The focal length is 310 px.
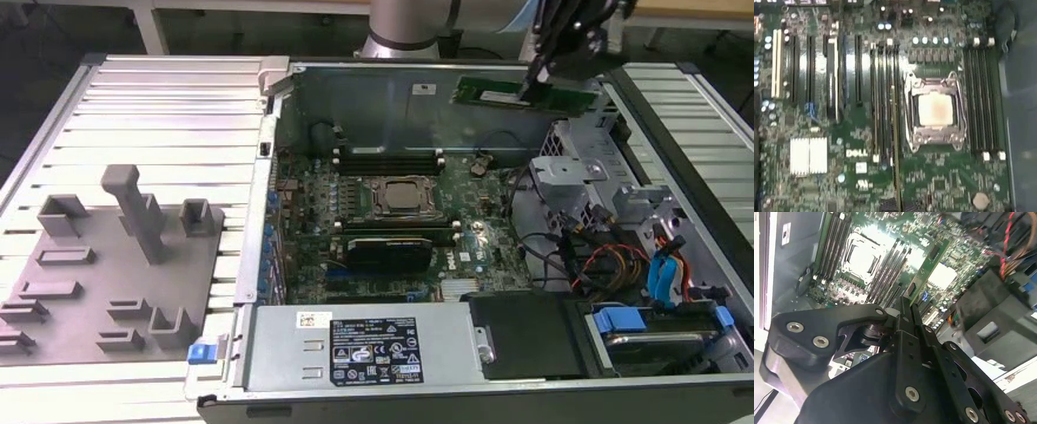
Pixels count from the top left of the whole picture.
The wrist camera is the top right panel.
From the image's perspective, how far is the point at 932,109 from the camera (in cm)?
39.2

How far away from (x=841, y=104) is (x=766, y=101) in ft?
0.345

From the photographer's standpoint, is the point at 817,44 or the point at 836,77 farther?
the point at 817,44

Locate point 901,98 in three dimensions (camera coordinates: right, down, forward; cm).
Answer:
(0.7, -1.1, 39.6)

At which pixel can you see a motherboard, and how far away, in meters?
(838, 189), 0.372 meters

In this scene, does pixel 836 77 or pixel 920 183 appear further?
pixel 920 183

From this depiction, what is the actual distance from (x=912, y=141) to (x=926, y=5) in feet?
0.593

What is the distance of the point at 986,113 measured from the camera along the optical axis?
0.404 m

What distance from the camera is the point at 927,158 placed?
390 mm

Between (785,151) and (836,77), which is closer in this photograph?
(836,77)

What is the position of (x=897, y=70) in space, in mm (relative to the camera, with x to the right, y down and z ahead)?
(3, -47, 399)

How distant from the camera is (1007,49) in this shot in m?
0.400

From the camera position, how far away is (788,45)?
0.387 meters

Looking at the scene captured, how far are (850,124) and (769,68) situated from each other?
0.125 m

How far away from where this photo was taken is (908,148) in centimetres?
38.9

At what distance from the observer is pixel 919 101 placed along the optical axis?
39.2 cm

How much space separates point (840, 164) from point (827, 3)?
0.684ft

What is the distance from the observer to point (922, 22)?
415 millimetres
